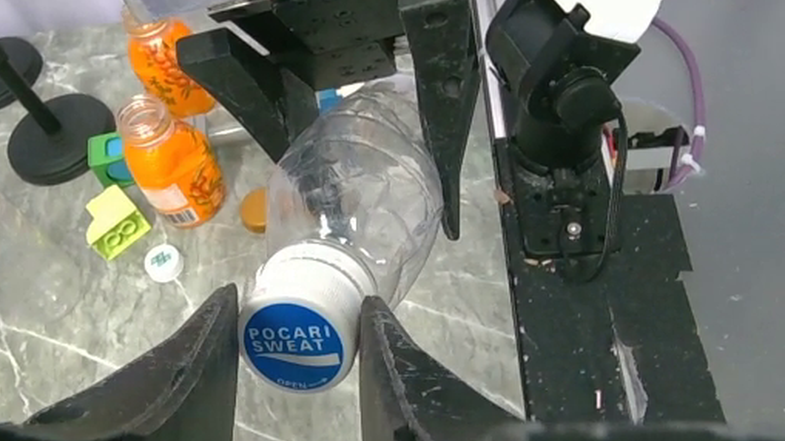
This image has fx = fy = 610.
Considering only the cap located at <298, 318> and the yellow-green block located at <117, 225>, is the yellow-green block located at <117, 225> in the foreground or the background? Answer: the background
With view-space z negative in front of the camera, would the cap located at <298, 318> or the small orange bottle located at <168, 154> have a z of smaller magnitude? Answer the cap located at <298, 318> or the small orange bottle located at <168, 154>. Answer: the cap
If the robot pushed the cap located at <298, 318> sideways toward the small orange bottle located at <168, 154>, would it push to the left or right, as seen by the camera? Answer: left
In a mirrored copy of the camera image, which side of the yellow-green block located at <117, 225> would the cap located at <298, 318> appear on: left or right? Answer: left
